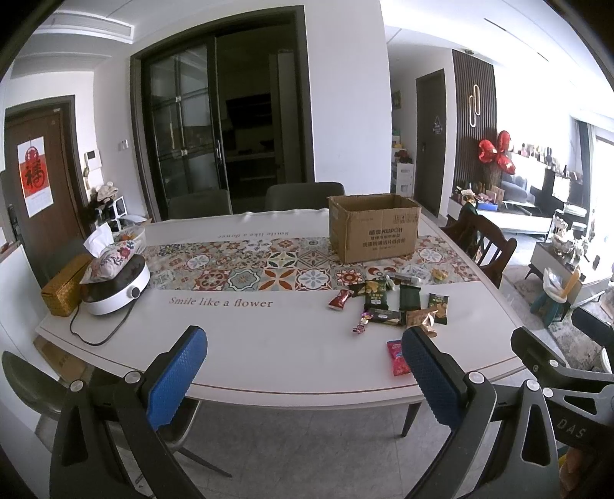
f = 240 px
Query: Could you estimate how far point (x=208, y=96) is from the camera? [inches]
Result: 57 inches from the camera.
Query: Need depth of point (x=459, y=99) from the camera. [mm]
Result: The depth is 1764 millimetres.
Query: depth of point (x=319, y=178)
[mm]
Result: 1690 millimetres, roughly.
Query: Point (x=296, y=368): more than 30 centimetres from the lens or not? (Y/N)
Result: Y.
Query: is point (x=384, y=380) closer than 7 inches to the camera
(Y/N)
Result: N.
